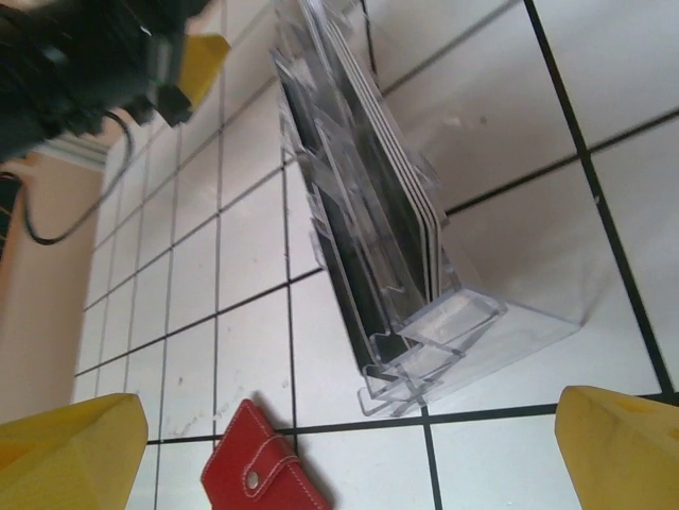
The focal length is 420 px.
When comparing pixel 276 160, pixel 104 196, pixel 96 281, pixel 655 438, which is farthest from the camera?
pixel 104 196

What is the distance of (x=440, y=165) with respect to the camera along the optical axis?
0.755 feet

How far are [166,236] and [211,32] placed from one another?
0.262 metres

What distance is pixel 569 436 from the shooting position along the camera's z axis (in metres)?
0.088

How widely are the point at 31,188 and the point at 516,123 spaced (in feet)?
2.687

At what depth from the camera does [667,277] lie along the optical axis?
148 mm

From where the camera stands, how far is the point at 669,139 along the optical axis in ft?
0.515

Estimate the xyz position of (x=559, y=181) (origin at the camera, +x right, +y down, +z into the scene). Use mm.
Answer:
(97, -34, 183)

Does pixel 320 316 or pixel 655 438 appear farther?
pixel 320 316

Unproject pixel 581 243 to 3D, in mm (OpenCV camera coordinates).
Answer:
(100, -6, 171)

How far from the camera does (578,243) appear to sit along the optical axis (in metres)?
0.172

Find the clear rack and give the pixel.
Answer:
(467,319)

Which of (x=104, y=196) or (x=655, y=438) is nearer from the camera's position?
(x=655, y=438)

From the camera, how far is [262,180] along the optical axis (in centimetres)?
36.0

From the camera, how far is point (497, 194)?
20.3 centimetres

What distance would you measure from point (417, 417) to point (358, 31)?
0.268 meters

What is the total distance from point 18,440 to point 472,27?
264 millimetres

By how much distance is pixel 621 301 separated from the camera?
15.7cm
